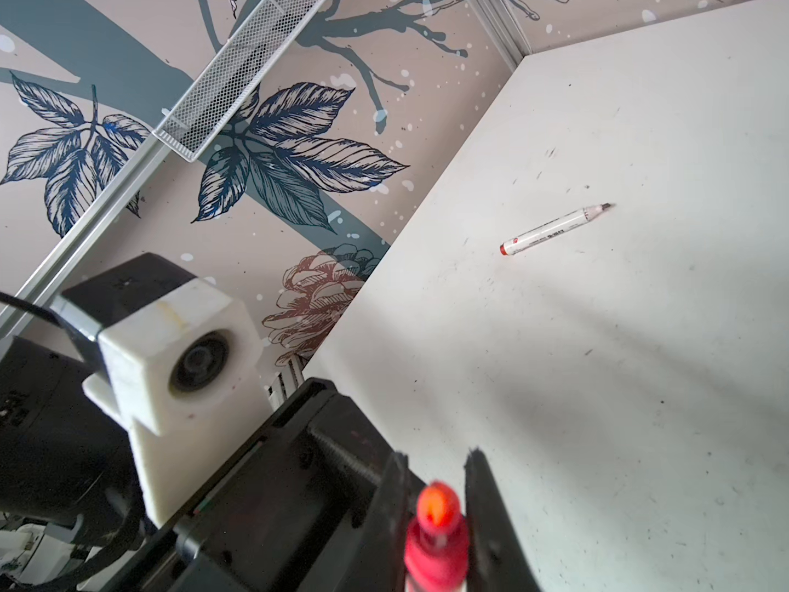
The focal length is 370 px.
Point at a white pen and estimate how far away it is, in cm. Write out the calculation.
Position in the image: (543, 233)
Edges: (500, 251), (613, 203)
Size in pixels = sqrt((613 - 500)^2 + (251 - 203)^2) = 123 px
True size: about 13.2 cm
Depth = focal length * true size / size in pixels = 370 * 13.2 / 123 = 39.7 cm
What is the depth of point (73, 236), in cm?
50.0
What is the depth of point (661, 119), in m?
0.410
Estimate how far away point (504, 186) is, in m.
0.543
